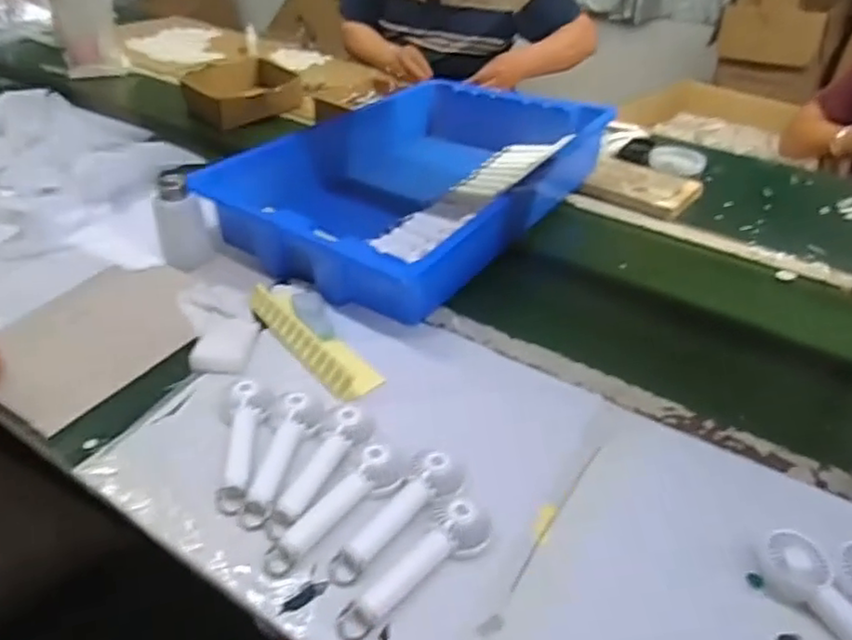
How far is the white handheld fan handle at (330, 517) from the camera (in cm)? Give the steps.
Edges: (392, 450), (272, 576)
Real size ≈ 16.1 cm
Apparent size = √((392 − 272)² + (576 − 450)²) = 174 px
Focal length ≈ 660 px
Depth = focal length × real size ÷ apparent size = 660 × 16.1 ÷ 174 = 61.1 cm
